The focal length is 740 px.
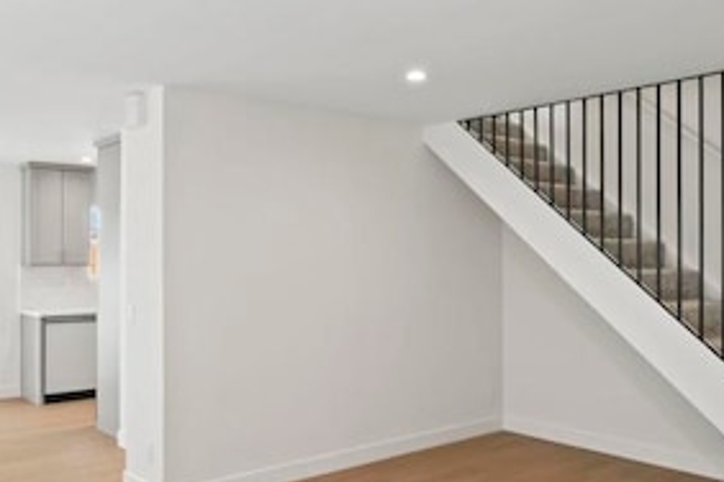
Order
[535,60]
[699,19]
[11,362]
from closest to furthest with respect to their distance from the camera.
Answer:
[699,19] → [535,60] → [11,362]

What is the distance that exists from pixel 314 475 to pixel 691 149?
3.38 meters

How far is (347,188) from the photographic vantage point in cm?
519

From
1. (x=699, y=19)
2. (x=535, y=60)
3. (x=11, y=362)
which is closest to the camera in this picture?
(x=699, y=19)

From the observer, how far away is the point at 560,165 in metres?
5.96

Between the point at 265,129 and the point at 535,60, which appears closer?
the point at 535,60

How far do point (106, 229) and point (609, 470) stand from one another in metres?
4.27

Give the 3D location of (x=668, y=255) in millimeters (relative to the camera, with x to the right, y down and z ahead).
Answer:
(2150, 102, 5211)

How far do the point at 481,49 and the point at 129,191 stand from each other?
2.33 m

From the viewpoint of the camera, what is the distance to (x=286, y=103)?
4.82 meters

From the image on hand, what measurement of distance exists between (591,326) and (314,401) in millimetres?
2201

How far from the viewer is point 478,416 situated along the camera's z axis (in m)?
6.02

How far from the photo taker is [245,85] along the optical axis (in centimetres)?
431

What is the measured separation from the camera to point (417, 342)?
18.4 feet

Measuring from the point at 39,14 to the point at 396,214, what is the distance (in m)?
3.02

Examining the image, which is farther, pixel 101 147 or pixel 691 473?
pixel 101 147

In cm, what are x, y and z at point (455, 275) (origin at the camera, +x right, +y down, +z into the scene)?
(74, 28, 591)

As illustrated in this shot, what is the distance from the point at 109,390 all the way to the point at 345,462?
2.20 m

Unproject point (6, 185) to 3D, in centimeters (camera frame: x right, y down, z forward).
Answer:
(-373, -57, 765)

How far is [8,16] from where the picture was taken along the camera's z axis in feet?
10.1

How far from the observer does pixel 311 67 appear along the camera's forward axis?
12.9ft

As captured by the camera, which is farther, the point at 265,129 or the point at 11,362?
the point at 11,362

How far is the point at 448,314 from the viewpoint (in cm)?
583
